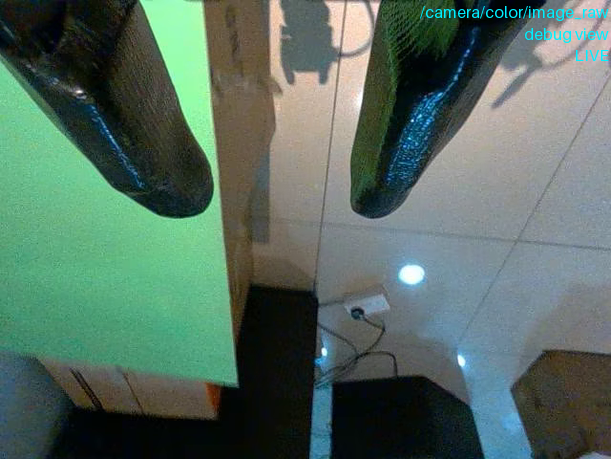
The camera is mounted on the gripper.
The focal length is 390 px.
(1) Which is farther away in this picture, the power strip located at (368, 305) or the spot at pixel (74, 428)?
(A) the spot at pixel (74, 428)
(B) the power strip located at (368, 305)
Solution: (B) the power strip located at (368, 305)
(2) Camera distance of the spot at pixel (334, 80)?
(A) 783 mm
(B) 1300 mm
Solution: (A) 783 mm
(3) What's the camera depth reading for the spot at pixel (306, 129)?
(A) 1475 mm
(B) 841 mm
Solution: (B) 841 mm
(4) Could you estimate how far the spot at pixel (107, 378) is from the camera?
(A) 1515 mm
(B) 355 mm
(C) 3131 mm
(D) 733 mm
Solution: (D) 733 mm
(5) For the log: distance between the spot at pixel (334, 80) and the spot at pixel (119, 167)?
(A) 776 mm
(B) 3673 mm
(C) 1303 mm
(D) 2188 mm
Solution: (A) 776 mm
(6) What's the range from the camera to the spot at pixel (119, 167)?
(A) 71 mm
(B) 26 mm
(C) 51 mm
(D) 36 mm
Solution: (A) 71 mm
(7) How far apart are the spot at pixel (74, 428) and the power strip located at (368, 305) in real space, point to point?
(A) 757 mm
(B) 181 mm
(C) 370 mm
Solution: (A) 757 mm
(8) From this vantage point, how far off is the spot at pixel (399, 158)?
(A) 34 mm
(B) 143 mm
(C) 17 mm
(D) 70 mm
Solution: (D) 70 mm
